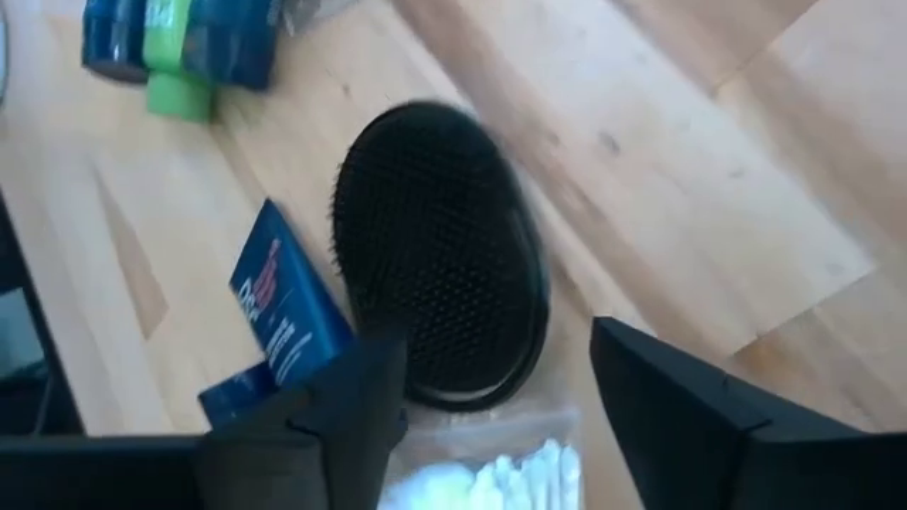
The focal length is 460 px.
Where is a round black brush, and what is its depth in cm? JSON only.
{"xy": [435, 238], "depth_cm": 14.0}
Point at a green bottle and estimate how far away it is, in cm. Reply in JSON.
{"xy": [180, 92], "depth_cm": 18.4}
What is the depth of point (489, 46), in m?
0.133
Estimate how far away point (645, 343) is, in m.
0.089
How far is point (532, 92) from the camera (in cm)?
12.7
